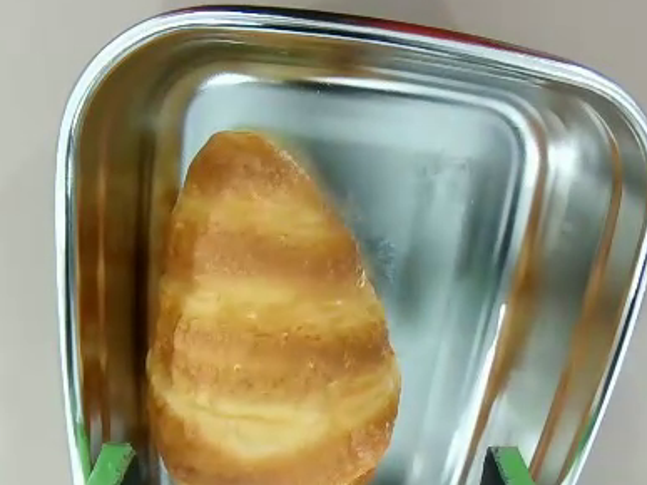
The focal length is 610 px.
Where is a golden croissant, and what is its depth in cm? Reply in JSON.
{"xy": [270, 377], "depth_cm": 13.9}
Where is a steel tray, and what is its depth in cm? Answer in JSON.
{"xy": [602, 268], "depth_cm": 13.4}
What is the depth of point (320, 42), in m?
0.106
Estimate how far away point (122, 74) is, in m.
0.110
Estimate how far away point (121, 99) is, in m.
0.121
